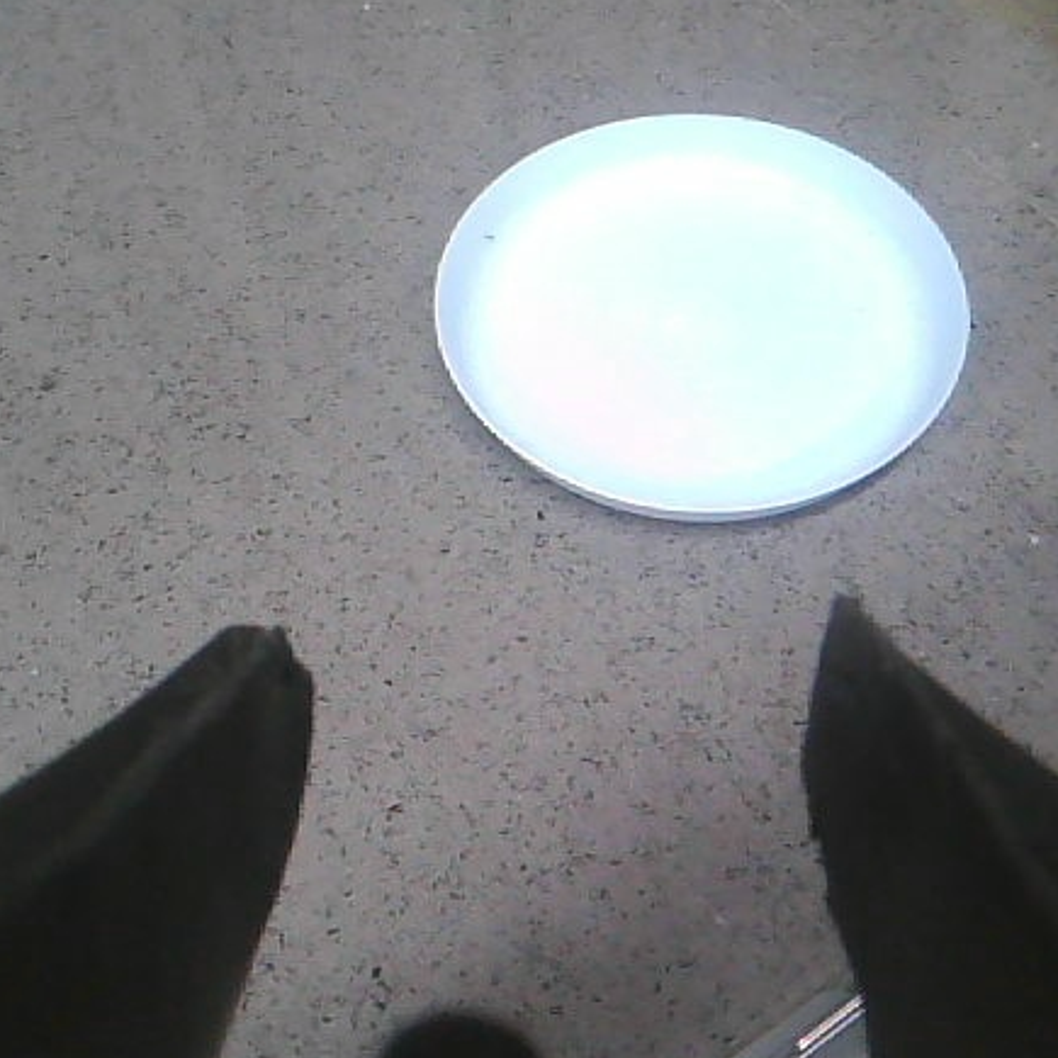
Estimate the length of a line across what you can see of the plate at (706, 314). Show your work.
Real span: about 18.1 cm
Edge pixels: (436, 317), (966, 317)
Apparent span = 966 - 436 = 530 px
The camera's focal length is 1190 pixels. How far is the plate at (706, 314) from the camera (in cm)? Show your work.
Distance from the camera = focal length * real span / apparent span = 1190 * 18.1 / 530 = 40.6 cm
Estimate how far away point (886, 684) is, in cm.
10.4
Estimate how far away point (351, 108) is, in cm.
50.5
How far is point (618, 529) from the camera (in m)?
0.380
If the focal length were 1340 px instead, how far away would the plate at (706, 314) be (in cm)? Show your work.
Distance from the camera = focal length * real span / apparent span = 1340 * 18.1 / 530 = 45.8 cm
